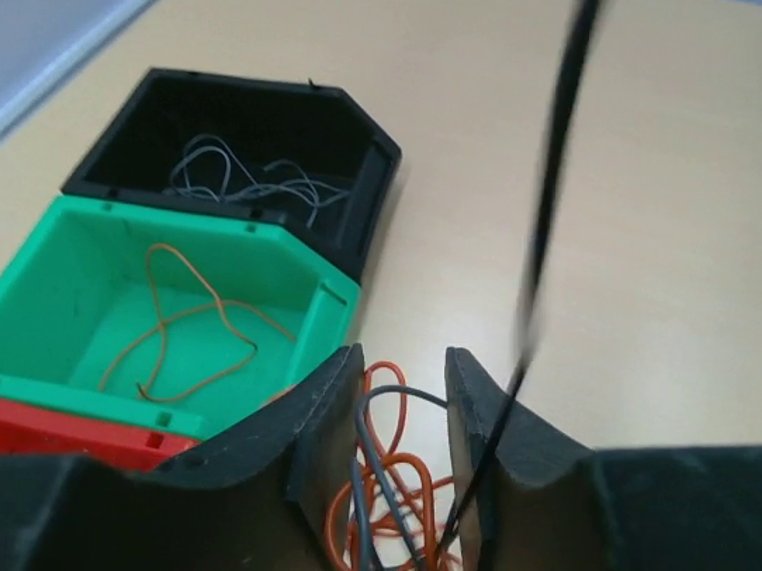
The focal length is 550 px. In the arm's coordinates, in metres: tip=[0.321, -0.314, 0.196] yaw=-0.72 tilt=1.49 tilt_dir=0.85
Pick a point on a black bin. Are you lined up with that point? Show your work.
Black bin: at (287, 134)
Where the gripper would land if it went straight down: (427, 512)
Gap right in the picture: about -0.097 m
Gap up in the picture: about 0.252 m
Picture right, in the arm's axes = (cos(yaw), sin(yaw)) = (cos(-0.72), sin(-0.72)) = (0.752, -0.659)
Picture up, in the arm's axes = (-sin(yaw), cos(yaw)) = (0.659, 0.752)
Move = gap right * picture right + gap up * picture up = -0.097 * (0.752, -0.659) + 0.252 * (0.659, 0.752) = (0.093, 0.253) m
New position = tip + move = (0.321, -0.314) + (0.093, 0.253) = (0.414, -0.061) m
Distance to move = sqrt(0.093^2 + 0.253^2) = 0.270 m
Lined up (within 0.02 m)? 0.270 >= 0.02, so no
